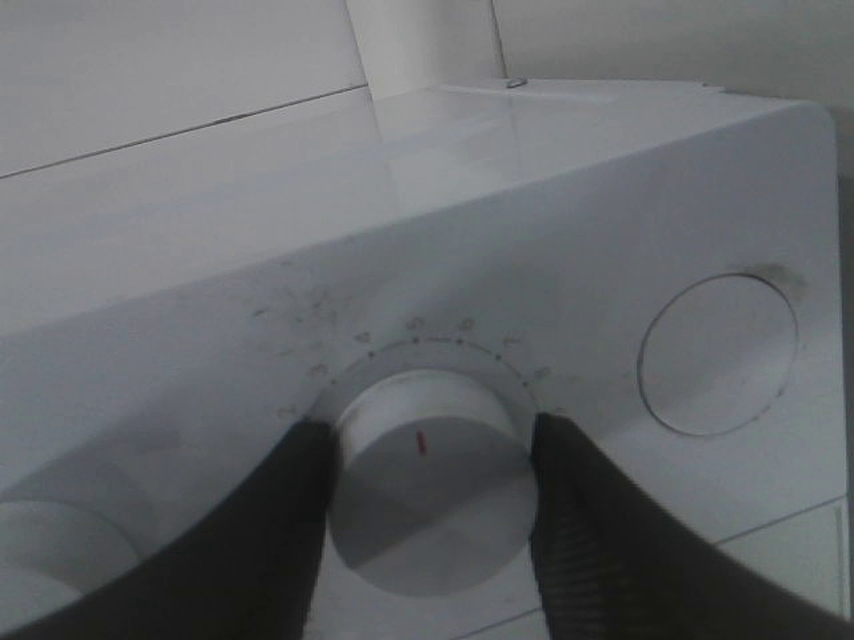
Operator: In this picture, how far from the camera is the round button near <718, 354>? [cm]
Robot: 13.5 centimetres
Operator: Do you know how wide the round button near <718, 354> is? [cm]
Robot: 3.5 centimetres
